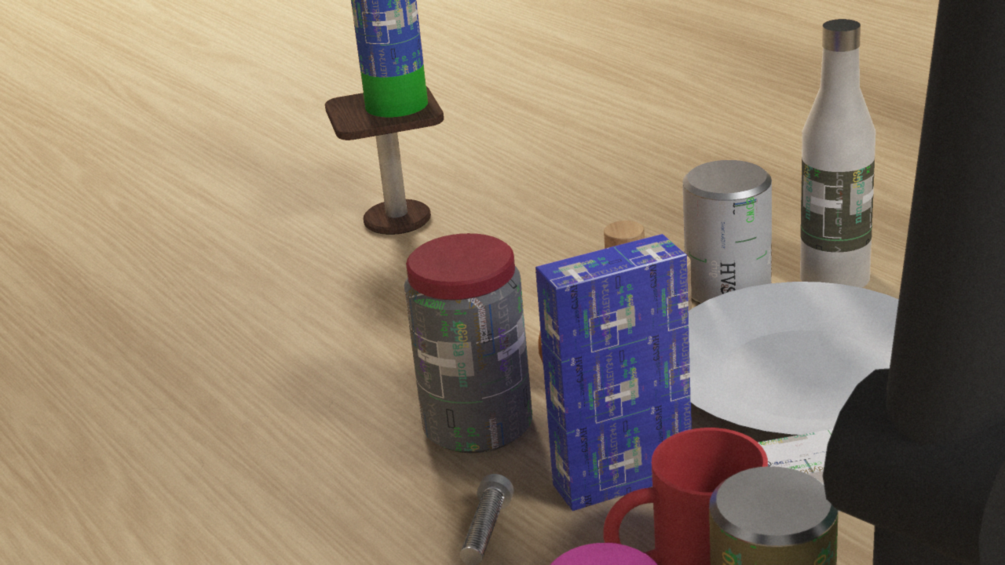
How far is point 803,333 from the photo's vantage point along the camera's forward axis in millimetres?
1245

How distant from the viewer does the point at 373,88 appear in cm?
141.3

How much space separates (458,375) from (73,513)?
30.1 cm

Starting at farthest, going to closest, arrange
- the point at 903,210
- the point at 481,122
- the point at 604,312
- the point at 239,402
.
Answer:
the point at 481,122 > the point at 903,210 > the point at 239,402 > the point at 604,312

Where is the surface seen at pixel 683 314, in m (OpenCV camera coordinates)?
(0.123, 0.022, 1.029)

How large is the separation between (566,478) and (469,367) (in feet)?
0.35

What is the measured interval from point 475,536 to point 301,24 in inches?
46.65

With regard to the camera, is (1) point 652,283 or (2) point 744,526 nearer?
(2) point 744,526

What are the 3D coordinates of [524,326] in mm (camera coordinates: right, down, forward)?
(16, 33, 1124)

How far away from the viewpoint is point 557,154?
5.279 feet

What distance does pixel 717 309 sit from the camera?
4.136 ft

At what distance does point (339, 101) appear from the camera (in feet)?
4.82

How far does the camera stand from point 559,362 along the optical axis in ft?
3.32

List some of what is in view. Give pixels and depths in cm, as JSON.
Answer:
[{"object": "bolt", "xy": [486, 516], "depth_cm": 104.1}, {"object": "plate", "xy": [787, 352], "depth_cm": 122.1}]

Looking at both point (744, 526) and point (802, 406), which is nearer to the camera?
point (744, 526)

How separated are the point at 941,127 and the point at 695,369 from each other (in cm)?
51.7

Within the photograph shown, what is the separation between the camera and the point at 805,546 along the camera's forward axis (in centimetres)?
85.7

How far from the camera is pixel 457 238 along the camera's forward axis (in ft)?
3.70
